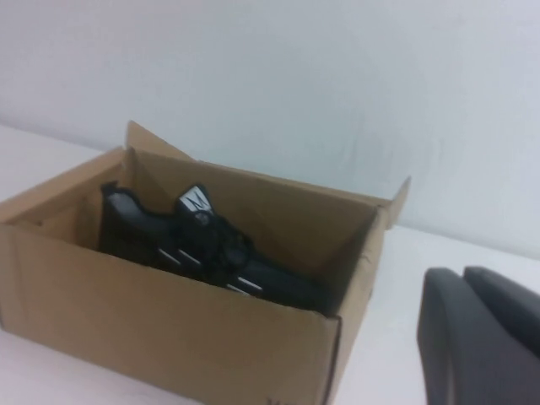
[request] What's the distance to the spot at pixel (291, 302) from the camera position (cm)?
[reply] approx. 50.0 centimeters
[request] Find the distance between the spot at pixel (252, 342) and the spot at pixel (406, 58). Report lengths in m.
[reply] approx. 0.461 meters
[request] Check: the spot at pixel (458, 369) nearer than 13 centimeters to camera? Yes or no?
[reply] yes
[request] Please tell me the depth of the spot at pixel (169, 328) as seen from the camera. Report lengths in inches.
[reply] approx. 15.8 inches
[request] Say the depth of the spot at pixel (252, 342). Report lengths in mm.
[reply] approx. 377 millimeters
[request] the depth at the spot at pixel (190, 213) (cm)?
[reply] approx. 51.4 centimeters
